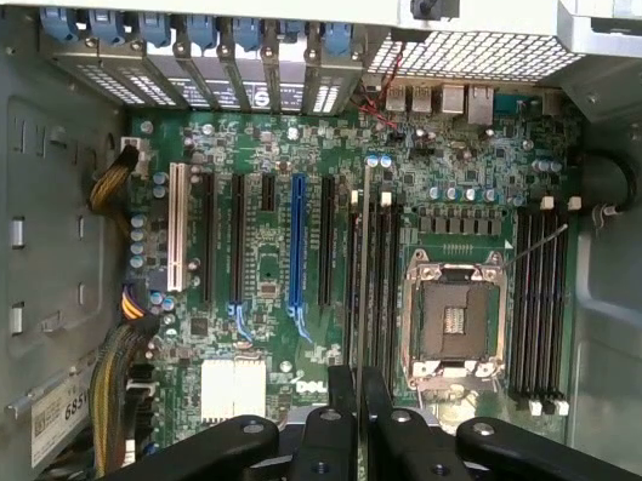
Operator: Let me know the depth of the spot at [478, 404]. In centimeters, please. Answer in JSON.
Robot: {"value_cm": 35.0}
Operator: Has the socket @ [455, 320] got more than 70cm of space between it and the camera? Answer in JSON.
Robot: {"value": false}
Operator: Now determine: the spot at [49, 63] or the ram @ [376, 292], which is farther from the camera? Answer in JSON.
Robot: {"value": "ram @ [376, 292]"}
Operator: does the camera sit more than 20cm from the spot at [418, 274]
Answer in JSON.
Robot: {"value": true}
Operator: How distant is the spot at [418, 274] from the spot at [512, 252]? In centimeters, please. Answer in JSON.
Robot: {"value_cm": 7.3}
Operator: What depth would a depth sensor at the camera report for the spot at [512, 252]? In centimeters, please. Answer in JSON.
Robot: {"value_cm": 34.9}
